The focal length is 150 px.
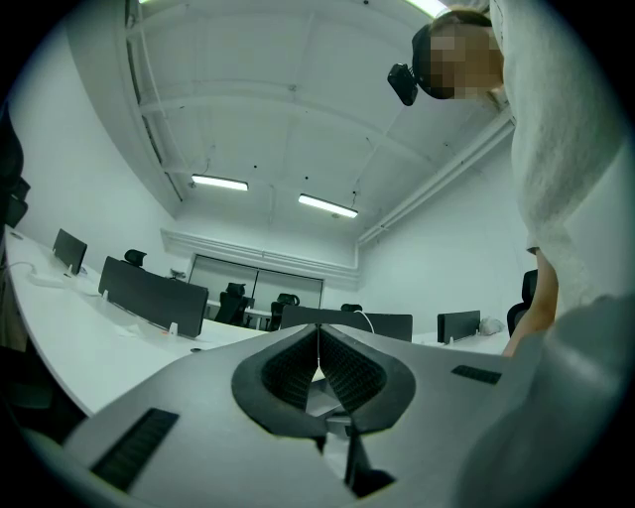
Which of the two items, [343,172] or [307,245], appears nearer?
[343,172]

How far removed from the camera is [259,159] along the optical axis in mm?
2540

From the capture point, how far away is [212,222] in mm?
3483

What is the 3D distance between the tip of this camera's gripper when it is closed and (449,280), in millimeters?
2608

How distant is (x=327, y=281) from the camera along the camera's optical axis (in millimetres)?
4036

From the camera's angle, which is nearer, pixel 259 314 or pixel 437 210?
pixel 437 210

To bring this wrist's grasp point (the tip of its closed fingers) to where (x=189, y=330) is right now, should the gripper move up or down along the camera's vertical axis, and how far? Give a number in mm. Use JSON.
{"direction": "down", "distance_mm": 312}

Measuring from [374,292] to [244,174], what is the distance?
159.29 inches

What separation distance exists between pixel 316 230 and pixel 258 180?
2.006 meters

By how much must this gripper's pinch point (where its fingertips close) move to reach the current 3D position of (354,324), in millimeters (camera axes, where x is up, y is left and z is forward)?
(-322, -187, 614)

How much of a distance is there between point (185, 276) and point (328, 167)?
3.551 metres

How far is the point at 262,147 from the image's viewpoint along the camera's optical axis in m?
2.313

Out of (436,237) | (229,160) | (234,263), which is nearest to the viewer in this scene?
(436,237)

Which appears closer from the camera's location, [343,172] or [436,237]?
[436,237]

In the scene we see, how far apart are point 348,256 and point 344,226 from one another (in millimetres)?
855

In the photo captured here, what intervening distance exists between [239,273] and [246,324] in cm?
141.9

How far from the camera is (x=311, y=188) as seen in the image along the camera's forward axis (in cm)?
315.1

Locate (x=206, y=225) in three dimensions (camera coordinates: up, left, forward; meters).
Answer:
(0.721, 2.923, 3.420)

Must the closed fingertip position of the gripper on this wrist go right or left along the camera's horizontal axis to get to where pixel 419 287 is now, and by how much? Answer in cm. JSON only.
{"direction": "right", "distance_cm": 178.0}

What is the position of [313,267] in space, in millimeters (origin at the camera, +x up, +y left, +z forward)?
(-362, 106, 3709)

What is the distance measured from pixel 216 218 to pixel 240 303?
3.169m

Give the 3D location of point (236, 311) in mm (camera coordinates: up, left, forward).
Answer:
(-601, 830, 1380)

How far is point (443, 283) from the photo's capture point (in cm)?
188.7

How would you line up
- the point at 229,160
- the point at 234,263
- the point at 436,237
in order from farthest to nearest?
1. the point at 234,263
2. the point at 229,160
3. the point at 436,237

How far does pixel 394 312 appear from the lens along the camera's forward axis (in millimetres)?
2701

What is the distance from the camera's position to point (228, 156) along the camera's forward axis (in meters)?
2.446

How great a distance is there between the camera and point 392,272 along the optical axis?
3048 mm
